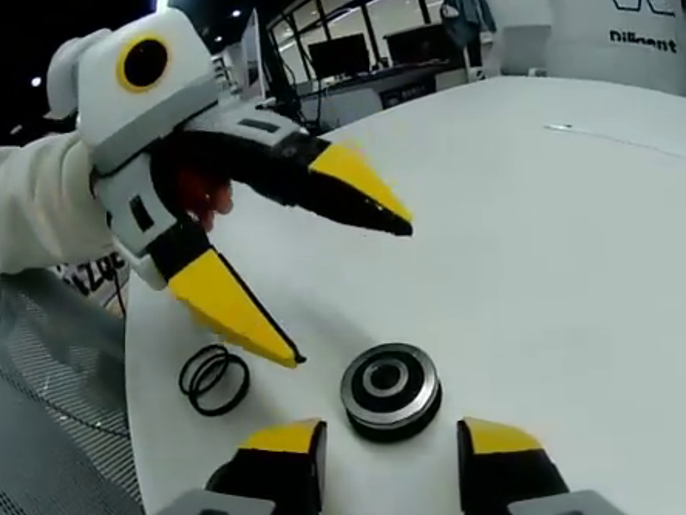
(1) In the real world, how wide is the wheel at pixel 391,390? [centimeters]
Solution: 4.1 centimeters.
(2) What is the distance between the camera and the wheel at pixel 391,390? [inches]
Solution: 4.9 inches.
